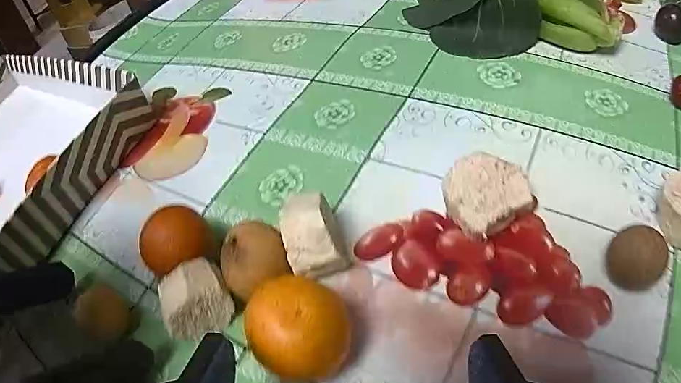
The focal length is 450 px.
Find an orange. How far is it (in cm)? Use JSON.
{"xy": [295, 320], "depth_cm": 12.3}
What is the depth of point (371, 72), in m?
0.234
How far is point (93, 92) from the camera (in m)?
0.254
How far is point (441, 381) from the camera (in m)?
0.132
